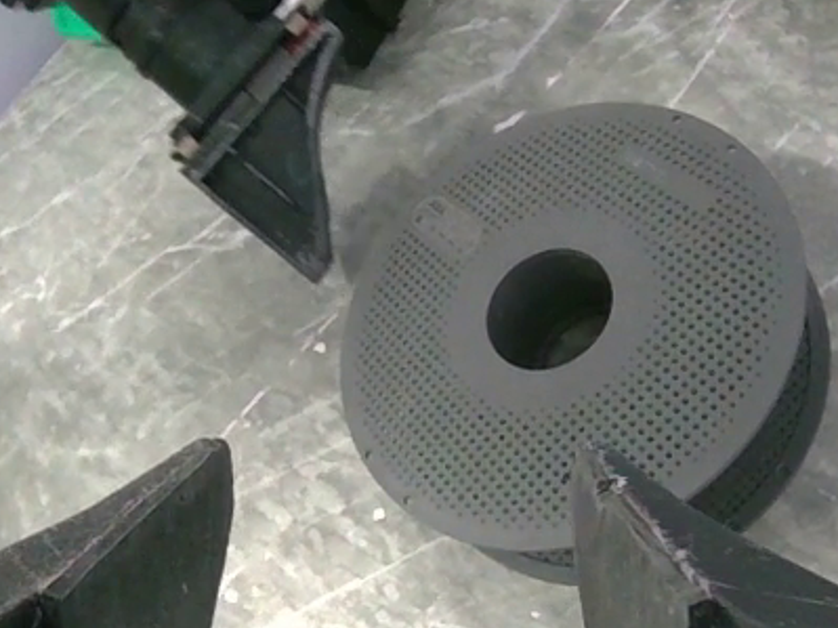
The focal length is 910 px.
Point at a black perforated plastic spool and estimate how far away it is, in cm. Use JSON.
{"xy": [620, 183], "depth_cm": 37.8}
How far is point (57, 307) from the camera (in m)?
0.665
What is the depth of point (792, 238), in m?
0.330
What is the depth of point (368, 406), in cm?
39.3
